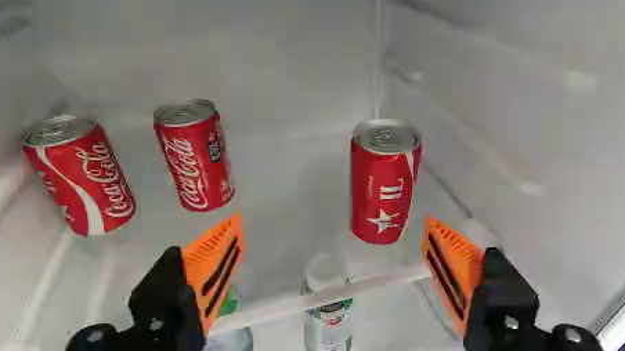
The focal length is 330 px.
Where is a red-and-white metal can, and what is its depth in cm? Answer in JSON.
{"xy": [80, 176], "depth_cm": 27.5}
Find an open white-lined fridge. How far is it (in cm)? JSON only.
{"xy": [264, 28], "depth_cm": 40.1}
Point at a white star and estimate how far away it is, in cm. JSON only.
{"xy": [383, 220], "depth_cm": 28.4}
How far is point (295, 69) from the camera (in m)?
0.436
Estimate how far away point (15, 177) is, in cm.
26.0
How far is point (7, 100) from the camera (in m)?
0.267
